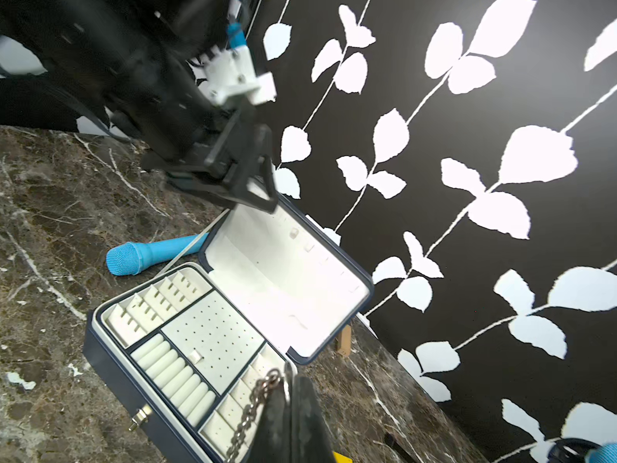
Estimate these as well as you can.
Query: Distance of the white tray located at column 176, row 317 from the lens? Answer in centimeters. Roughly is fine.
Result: ~32 centimeters.
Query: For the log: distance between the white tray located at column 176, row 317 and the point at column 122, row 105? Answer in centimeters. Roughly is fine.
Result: ~25 centimeters.
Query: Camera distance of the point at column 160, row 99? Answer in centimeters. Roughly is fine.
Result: ~15 centimeters.
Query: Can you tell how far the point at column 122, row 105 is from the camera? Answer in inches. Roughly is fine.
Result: ~6 inches.
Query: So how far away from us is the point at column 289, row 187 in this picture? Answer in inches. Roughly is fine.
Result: ~29 inches.
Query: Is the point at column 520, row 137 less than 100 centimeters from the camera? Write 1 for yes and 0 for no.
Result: 1
